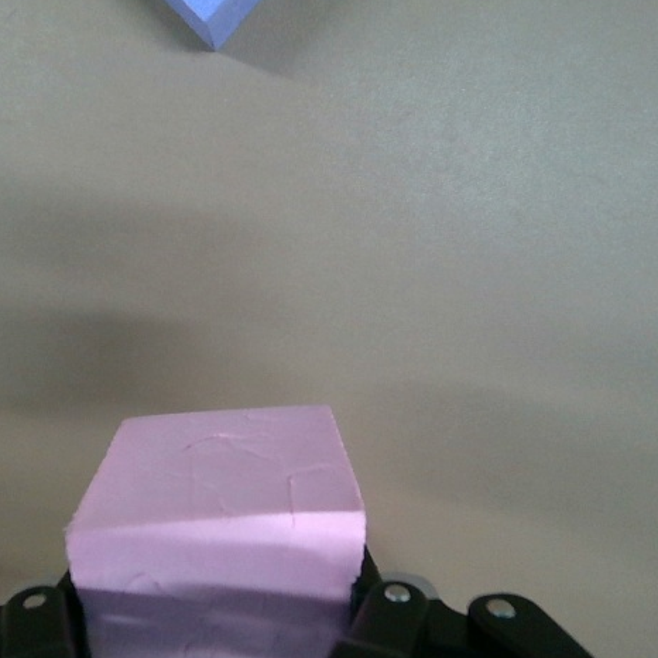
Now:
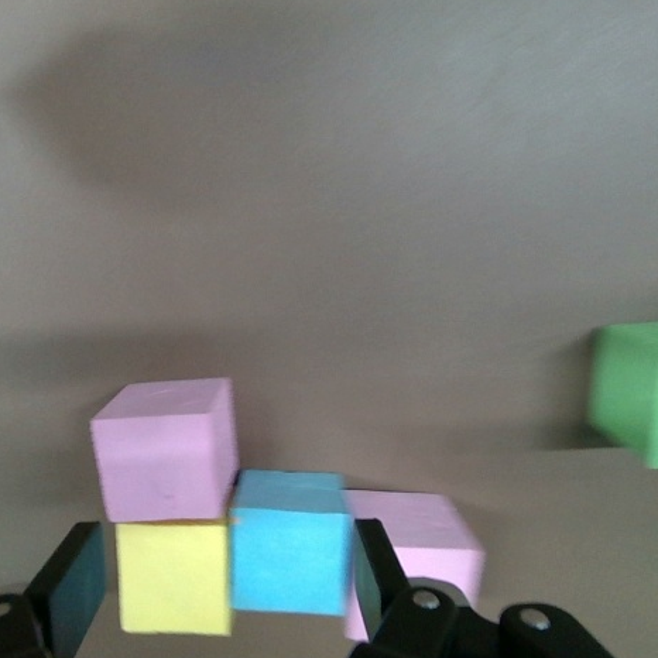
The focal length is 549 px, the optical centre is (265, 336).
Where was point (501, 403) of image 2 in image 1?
[60, 550]
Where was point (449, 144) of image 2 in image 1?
[41, 349]
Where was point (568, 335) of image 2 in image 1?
hidden
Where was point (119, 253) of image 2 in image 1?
out of view
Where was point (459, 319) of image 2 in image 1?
[33, 481]
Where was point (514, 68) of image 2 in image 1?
[99, 308]
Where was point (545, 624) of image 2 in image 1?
on the gripper
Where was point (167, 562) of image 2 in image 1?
out of view
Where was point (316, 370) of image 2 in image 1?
out of view
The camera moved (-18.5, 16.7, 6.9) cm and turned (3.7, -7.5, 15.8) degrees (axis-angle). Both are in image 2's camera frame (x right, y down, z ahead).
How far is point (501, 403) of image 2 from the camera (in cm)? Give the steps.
Same point in image 1: (60, 550)
Lens distortion: small
With the camera's turn undone = (60, 550) rotated by (-3.7, 7.5, -15.8) degrees = (202, 622)
Shift in x = 202 - 501 = -299 px
Pixels from centre = 202 - 265 = -63 px
Depth = (focal length * move right - pixels from centre * move ahead) / shift = (549 * (-18.5) - (-63) * 6.9) / (-299) = (-10156.5 - (-434.7)) / (-299) = -9721.8 / (-299) = 32.5 cm
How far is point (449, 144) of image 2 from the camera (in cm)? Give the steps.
Same point in image 1: (41, 349)
Lens distortion: small
With the camera's turn undone = (41, 349) rotated by (-3.7, 7.5, -15.8) degrees = (135, 432)
Shift in x = 135 - 449 = -314 px
Pixels from centre = 135 - 265 = -130 px
Depth = (focal length * move right - pixels from centre * move ahead) / shift = (549 * (-18.5) - (-130) * 6.9) / (-314) = (-10156.5 - (-897)) / (-314) = -9259.5 / (-314) = 29.5 cm
